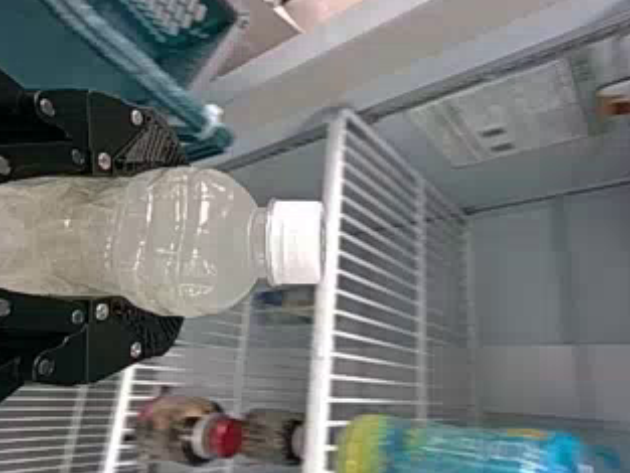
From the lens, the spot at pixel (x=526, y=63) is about 14 inches away.
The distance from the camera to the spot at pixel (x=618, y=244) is 21 inches.
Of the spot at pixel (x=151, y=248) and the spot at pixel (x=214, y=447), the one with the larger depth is the spot at pixel (x=214, y=447).
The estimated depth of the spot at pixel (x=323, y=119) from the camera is 17 inches.
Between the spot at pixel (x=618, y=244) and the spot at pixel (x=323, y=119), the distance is 16 inches.
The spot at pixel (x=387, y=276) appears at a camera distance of 17 inches.
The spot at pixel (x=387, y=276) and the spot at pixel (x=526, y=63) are 9 inches apart.
